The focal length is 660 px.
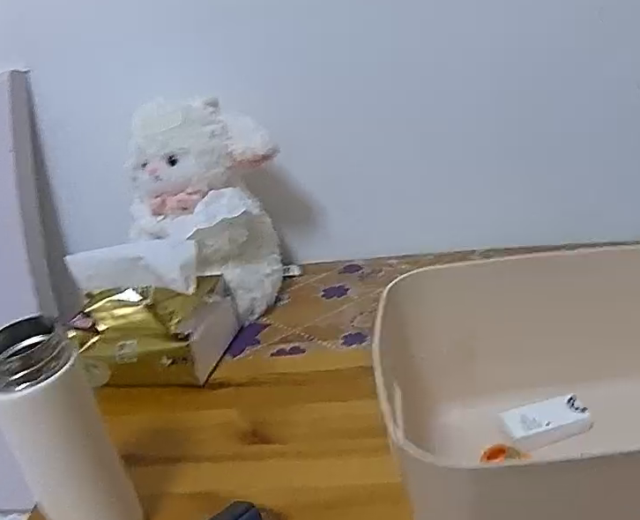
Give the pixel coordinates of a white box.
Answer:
(544,416)

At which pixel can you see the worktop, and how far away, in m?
(286, 449), 0.469 m

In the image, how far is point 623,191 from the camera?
0.70m

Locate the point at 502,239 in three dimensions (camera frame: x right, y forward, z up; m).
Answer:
(0.210, 0.741, 0.026)

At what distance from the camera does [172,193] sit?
0.63m

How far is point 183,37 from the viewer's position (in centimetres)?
68.1

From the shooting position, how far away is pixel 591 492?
25.5cm

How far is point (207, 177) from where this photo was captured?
63.4 centimetres

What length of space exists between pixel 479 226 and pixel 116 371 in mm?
425

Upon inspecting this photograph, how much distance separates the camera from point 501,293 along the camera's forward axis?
0.44 meters

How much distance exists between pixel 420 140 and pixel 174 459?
42.2cm

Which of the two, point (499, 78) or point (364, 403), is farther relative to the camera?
point (499, 78)

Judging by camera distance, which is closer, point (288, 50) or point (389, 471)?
point (389, 471)

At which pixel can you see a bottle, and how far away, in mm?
[62,432], 353 mm

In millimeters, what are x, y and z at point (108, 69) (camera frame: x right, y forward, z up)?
(-245, 701, 218)

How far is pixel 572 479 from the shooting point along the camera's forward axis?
25.2 cm

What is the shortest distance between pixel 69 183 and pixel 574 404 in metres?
0.62

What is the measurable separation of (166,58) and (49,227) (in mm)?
260

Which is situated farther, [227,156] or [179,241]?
[227,156]

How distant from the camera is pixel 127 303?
0.59 metres
